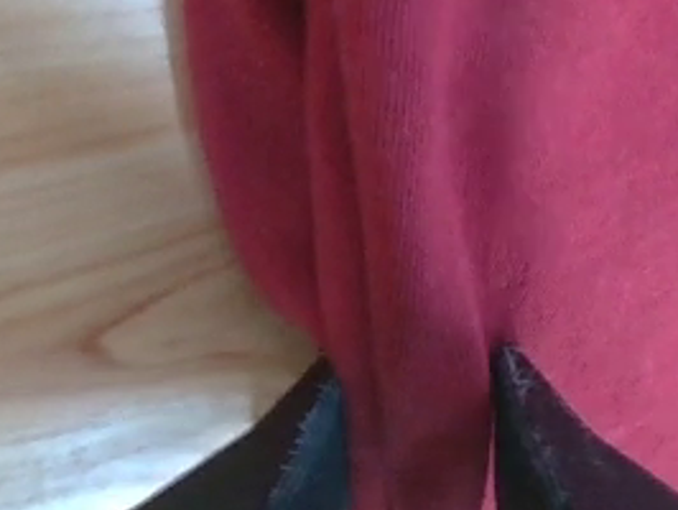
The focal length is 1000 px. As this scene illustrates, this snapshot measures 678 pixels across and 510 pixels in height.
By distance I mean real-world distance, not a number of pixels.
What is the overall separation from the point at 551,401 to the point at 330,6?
0.054m

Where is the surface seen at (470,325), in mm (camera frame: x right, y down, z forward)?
(17, 9, 131)

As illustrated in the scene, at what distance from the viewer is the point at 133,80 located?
11.1 centimetres

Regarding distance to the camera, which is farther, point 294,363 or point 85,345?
point 294,363

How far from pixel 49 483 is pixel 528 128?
77mm

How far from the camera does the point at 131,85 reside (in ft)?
0.364

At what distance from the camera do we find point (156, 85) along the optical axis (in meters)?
0.112

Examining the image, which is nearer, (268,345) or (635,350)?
(268,345)

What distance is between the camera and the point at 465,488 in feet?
0.467

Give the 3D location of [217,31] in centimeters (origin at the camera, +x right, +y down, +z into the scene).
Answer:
(-1.3, -2.4, 10.9)

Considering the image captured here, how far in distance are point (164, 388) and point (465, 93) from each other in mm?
56

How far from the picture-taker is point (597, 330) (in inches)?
6.10

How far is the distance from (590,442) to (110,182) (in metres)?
0.061

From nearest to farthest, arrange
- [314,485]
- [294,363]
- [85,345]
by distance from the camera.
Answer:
[314,485]
[85,345]
[294,363]

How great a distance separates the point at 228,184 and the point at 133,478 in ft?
0.151

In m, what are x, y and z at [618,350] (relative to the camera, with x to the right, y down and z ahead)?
(0.046, 0.016, 0.161)

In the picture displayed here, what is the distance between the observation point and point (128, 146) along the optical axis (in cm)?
11.4

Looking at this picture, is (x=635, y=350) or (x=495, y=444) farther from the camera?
(x=635, y=350)

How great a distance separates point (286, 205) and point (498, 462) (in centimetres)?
4.4

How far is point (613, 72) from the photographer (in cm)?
13.2

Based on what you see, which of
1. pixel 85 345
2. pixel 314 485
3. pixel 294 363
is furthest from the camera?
pixel 294 363

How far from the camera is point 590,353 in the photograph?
6.18 inches

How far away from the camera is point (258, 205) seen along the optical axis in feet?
0.398
